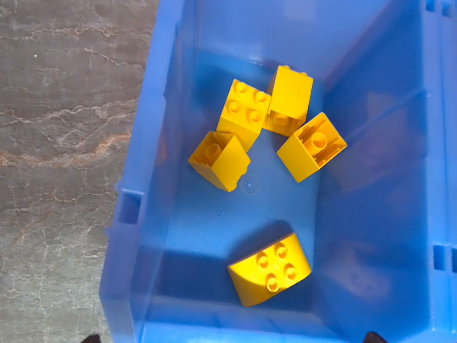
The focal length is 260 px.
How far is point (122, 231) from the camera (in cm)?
10.1
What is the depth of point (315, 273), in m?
0.220
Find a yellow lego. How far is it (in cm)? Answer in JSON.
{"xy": [316, 143], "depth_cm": 20.9}
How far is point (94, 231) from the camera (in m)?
0.203
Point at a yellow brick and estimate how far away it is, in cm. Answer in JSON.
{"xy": [246, 107], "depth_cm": 19.7}
